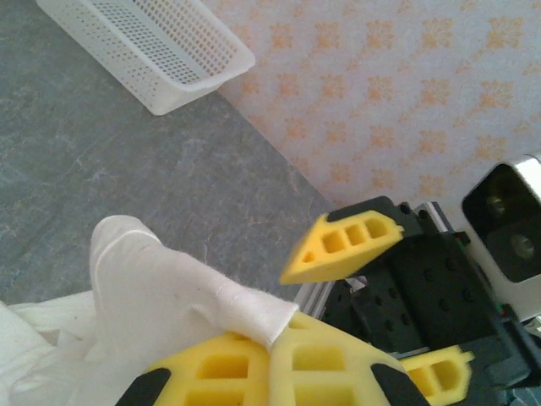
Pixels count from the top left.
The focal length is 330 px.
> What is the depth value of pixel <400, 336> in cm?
Roughly 19 cm.
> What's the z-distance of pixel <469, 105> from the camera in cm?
Roughly 58 cm.
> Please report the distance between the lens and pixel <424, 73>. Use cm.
Roughly 58 cm.
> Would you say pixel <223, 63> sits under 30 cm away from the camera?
No.
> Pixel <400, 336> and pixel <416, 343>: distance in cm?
Roughly 1 cm.
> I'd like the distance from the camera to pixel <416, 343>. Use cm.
Roughly 18 cm.
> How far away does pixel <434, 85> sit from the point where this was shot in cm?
Roughly 58 cm.
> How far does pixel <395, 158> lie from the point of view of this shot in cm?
Roughly 68 cm.
